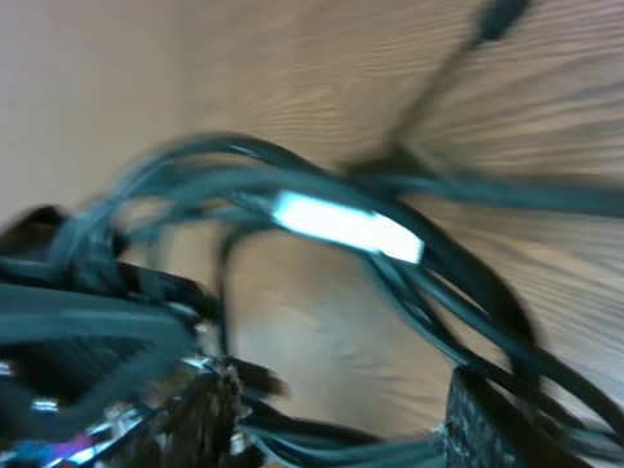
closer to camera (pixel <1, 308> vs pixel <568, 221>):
pixel <1, 308>
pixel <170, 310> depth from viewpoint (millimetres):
131
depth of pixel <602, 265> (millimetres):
243
